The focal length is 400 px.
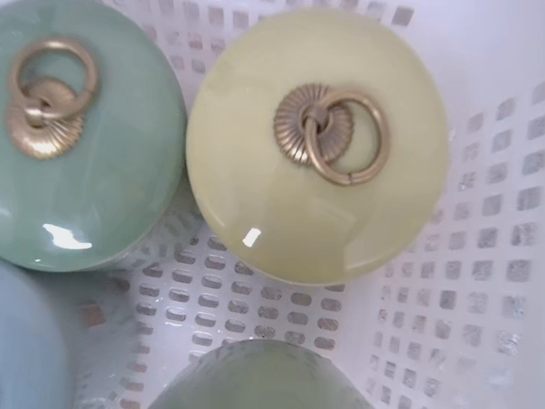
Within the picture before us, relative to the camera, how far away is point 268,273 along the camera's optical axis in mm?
119

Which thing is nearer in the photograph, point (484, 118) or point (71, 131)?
point (71, 131)

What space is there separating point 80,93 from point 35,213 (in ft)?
0.120

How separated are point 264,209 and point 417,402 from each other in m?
0.097

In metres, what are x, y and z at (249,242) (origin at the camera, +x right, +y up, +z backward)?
(-0.007, -0.011, -0.119)

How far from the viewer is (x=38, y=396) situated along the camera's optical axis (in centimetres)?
11.4

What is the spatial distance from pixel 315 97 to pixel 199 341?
13.8 cm

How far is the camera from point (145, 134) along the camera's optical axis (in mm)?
126

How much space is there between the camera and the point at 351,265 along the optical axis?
11.8 centimetres

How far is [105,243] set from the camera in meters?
0.123

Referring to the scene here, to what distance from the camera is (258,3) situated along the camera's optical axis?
0.561 ft

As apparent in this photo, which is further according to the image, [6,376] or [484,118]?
[484,118]

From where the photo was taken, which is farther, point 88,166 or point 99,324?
point 99,324

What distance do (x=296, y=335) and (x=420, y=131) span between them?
0.122 metres

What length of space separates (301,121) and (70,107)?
67 mm

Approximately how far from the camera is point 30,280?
0.125m

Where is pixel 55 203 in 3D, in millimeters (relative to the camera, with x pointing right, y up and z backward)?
(-67, 0, -122)

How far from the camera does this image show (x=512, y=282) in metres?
0.120

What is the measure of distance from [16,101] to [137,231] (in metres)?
0.048

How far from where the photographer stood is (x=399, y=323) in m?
0.173

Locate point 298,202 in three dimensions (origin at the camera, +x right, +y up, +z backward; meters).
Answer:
(0.007, 0.000, -0.117)
